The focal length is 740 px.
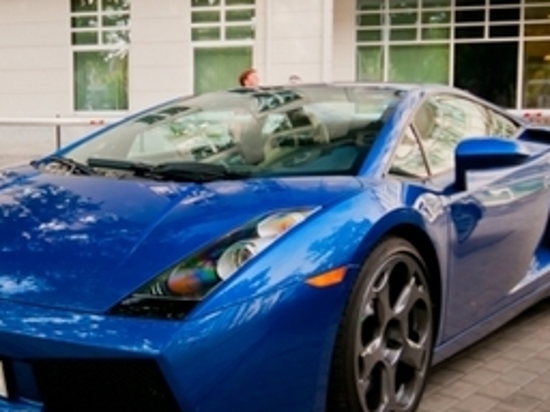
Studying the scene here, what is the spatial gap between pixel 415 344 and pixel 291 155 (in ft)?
2.82

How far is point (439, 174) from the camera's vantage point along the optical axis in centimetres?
329

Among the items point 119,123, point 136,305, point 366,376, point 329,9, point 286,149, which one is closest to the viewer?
point 136,305

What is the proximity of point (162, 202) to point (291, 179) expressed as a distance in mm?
514

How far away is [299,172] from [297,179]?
0.10m

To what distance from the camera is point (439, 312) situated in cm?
309

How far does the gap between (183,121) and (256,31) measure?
1267 centimetres

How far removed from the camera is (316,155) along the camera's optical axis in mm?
3068

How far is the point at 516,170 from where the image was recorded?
3775mm

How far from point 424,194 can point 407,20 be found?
51.9 ft

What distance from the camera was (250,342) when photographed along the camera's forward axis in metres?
2.21

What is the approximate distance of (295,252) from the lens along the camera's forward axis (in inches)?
93.5

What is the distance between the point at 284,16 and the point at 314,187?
13.6 meters

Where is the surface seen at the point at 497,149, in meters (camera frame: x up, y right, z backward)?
(0.24, 0.87, -3.18)

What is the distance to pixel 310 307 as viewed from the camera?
7.78 feet

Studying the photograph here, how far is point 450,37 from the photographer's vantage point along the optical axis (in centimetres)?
1804

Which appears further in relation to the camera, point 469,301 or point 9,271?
point 469,301

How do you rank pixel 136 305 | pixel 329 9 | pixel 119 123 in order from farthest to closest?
pixel 329 9
pixel 119 123
pixel 136 305

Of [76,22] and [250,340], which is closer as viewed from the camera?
[250,340]

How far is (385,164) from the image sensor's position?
3.02m

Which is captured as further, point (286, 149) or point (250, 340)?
point (286, 149)

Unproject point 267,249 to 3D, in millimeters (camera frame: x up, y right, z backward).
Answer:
(-133, -31, -2337)

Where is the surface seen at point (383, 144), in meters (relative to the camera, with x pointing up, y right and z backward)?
(0.25, 0.42, -3.10)
